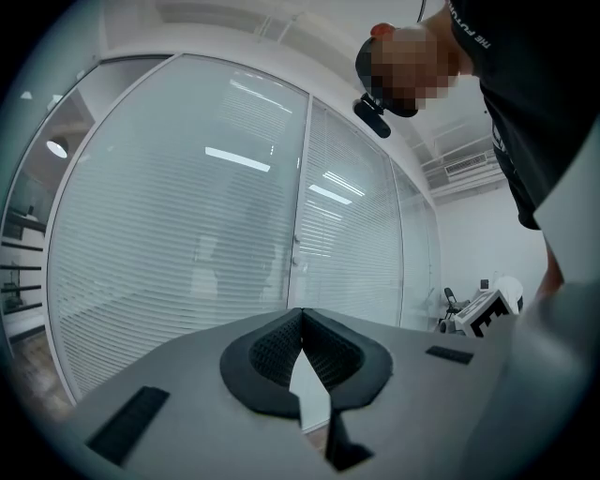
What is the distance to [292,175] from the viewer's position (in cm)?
67.5

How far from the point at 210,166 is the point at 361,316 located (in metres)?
1.124

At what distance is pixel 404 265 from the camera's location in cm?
116.8

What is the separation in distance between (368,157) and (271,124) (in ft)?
3.064

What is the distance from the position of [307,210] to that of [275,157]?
312 millimetres

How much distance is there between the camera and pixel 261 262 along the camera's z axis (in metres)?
0.544

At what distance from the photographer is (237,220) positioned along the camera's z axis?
52.1 cm

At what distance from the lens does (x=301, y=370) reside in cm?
54.9

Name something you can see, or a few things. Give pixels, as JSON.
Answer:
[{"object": "glass wall", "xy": [234, 234]}]

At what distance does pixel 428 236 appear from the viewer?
6.051ft

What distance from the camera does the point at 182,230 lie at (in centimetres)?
41.4

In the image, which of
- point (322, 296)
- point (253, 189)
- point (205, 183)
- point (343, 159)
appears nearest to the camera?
point (205, 183)

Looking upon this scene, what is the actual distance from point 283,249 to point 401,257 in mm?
1162

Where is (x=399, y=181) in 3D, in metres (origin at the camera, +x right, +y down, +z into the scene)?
(1.203, -0.706, 1.449)

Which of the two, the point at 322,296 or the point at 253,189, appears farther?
the point at 322,296

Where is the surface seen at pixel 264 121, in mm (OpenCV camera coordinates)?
(-200, -656, 640)

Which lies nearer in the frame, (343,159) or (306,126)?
(306,126)

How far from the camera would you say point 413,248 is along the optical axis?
135.9 cm
